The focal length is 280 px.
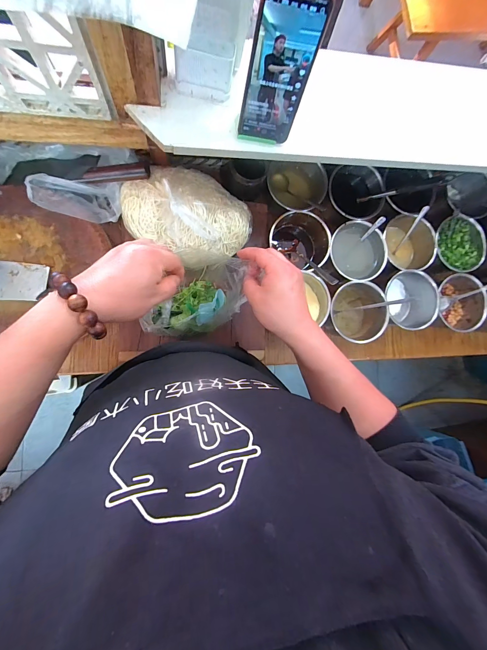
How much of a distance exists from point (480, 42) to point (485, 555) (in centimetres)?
253.4

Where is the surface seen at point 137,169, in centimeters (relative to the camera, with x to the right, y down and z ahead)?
(-19.6, -28.7, 50.2)

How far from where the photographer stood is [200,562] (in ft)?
0.514

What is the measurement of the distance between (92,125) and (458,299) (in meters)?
0.861

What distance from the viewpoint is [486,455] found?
1.444 m

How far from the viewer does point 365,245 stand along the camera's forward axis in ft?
2.171

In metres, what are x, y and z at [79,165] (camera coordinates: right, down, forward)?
(-0.333, -0.324, 0.548)

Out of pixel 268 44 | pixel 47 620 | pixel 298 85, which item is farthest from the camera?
pixel 298 85

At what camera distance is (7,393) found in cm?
25.9

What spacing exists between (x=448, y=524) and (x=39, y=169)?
818 mm

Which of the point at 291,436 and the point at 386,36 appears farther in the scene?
the point at 386,36

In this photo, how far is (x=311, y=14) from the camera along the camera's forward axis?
0.956 ft

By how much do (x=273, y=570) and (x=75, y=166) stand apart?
69.5 cm

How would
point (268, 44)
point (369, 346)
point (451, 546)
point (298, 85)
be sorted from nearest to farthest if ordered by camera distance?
point (451, 546) → point (268, 44) → point (298, 85) → point (369, 346)

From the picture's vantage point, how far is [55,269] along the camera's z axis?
513mm

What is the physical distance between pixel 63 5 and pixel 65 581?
414 millimetres

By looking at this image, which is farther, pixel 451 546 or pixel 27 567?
pixel 451 546

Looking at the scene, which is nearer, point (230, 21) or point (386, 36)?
point (230, 21)

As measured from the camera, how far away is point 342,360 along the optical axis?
39.2 centimetres

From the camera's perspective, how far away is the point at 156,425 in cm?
23.7

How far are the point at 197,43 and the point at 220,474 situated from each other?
493 millimetres

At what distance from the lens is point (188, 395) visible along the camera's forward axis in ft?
0.886

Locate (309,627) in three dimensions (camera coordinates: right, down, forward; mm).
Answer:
(29, 136, 137)
